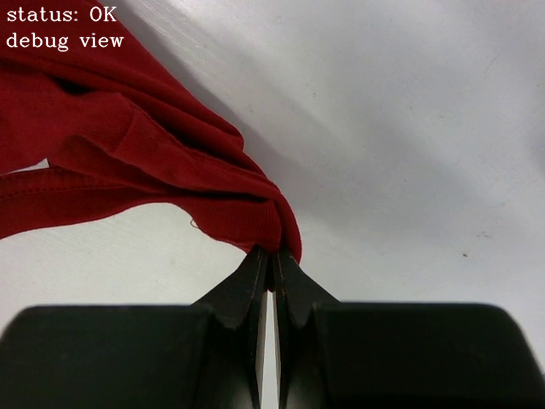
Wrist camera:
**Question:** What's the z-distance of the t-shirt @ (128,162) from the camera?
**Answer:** 5.7 inches

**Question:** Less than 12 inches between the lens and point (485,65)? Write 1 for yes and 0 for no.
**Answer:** 1

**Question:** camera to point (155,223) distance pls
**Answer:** 7.5 inches

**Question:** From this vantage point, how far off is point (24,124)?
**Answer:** 5.3 inches

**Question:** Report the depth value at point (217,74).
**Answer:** 5.7 inches

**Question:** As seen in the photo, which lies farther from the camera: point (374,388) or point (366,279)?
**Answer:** point (366,279)

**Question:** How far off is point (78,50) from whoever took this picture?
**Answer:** 5.1 inches

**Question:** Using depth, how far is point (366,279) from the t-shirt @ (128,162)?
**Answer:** 6.3 inches

